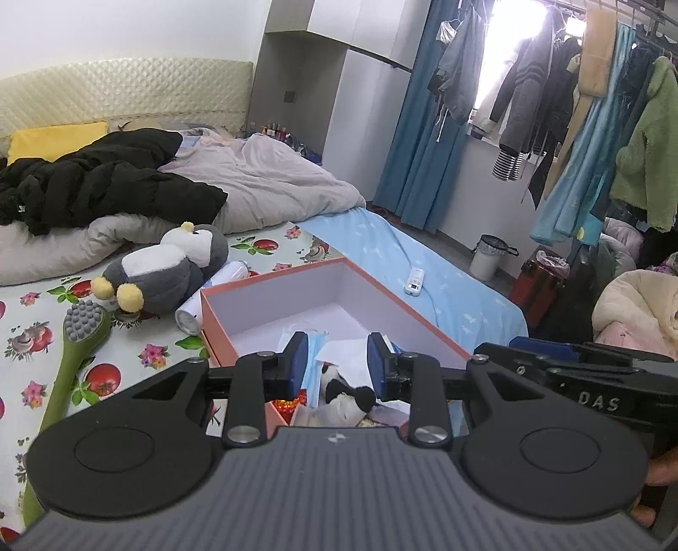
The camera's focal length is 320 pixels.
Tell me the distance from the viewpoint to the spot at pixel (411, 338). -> 56.0 cm
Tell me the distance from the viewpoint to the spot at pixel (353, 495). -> 4.3 cm
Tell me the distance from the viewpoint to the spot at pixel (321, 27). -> 151.7 cm
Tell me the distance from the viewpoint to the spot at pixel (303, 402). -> 43.7 cm
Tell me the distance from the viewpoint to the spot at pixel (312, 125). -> 217.0 cm
